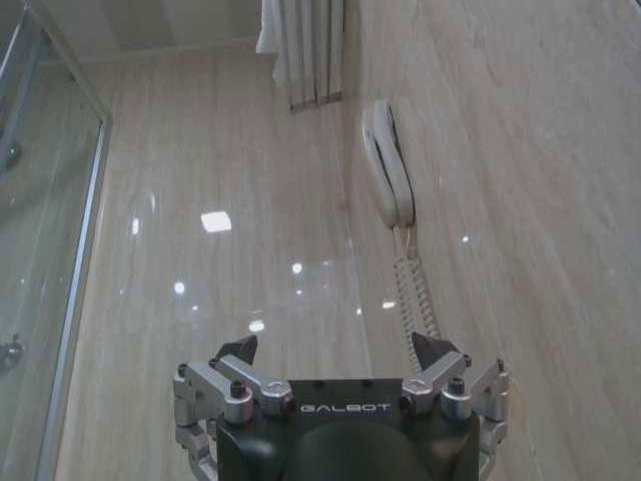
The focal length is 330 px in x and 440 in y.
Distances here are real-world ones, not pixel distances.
Tell me the distance between the spot at (108, 407) and the spot at (203, 57). Reply in plain English. -> Estimated: 127 cm.
Would you say the spot at (108, 407) lies more than 60 cm from where the camera is? (yes/no) -> Yes
How much distance separates the camera from the spot at (398, 362)? Reply in plain English. -> Its depth is about 76 cm.
I'm trying to figure out if the spot at (204, 225) or the spot at (484, 87) is closer to the camera. Which? Reply in plain English. -> The spot at (484, 87), I think.
depth of the spot at (100, 121)
Reply in plain English. -> 144 cm, roughly.
how far between the spot at (484, 87) and the spot at (100, 121)
Reply in plain English. -> Around 163 cm.
